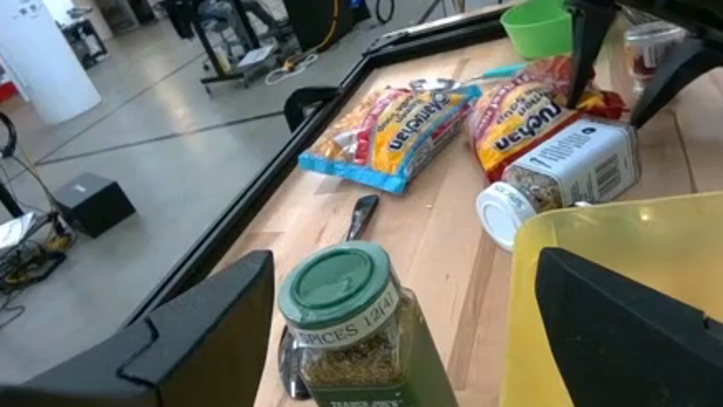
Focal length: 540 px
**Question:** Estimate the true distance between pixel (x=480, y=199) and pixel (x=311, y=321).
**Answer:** That's roughly 7.0 inches.

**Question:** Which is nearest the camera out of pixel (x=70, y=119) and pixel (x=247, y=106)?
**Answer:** Going with pixel (x=247, y=106).

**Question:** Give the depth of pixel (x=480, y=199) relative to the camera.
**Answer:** That's 13.5 inches.

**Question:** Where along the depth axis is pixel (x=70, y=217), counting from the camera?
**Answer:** I'd estimate 120.1 inches.

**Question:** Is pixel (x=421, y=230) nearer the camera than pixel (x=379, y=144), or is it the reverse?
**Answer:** pixel (x=421, y=230)

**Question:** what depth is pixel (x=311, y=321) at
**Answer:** Approximately 7.8 inches.

